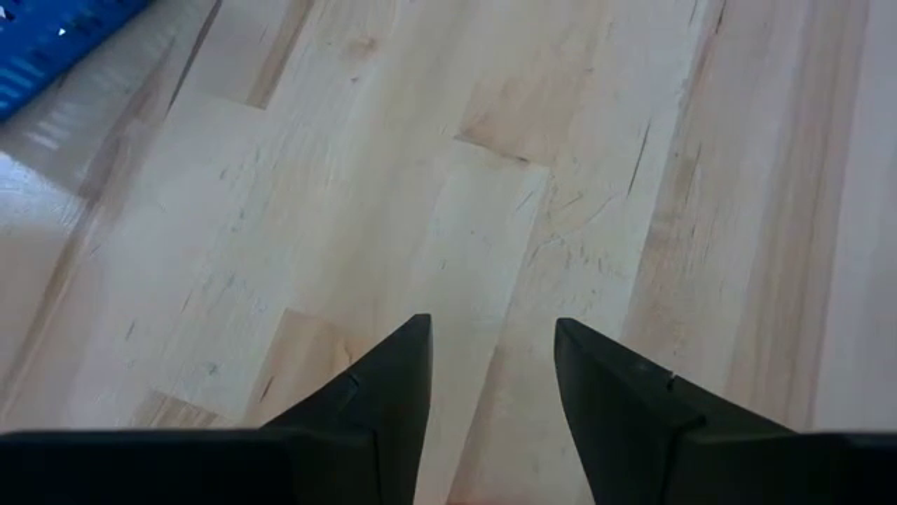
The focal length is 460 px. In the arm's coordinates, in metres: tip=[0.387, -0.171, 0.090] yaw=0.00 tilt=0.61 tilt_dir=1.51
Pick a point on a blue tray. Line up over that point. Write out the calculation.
Blue tray: pixel (51, 28)
Spot straight below the gripper: (470, 352)
Error right in the picture ≈ -0.183 m
Error up in the picture ≈ 0.136 m
Picture right, in the arm's axes = (cos(yaw), sin(yaw)) = (cos(0.00), sin(0.00)) = (1.000, 0.000)
Picture up, in the arm's axes = (-sin(yaw), cos(yaw)) = (0.000, 1.000)
Move = error right × picture right + error up × picture up = -0.183 × (1.000, 0.000) + 0.136 × (0.000, 1.000) = (-0.183, 0.136) m
Goal = tip + move = (0.387, -0.171) + (-0.183, 0.136) = (0.204, -0.035) m
Distance to move = √((-0.183)² + 0.136²) = 0.228 m
Already lined up (within 0.02 m)? 0.228 ≥ 0.02, so no
